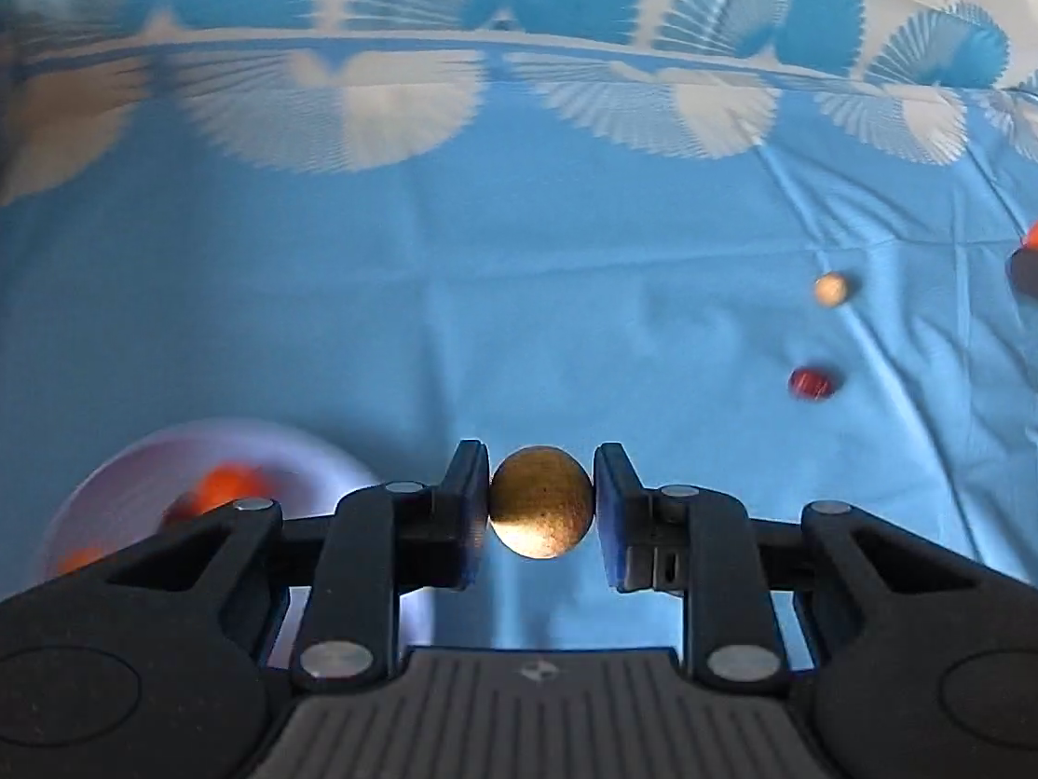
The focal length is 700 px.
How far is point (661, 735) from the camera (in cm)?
5.0
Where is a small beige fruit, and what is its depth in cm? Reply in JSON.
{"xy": [833, 286], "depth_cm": 48.9}
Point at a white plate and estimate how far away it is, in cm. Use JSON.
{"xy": [126, 489], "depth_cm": 29.2}
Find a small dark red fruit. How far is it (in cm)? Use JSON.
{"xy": [813, 383], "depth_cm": 42.8}
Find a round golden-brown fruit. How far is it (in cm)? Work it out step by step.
Position in the image: (542, 504)
Opposite edges: (541, 445), (541, 559)
Apparent size = 559 - 445 = 114 px
Real size ~ 2.3 cm
Depth = focal length * real size / apparent size = 700 * 2.3 / 114 = 14.1 cm
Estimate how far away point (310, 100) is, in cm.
52.6
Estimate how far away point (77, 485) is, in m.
0.294
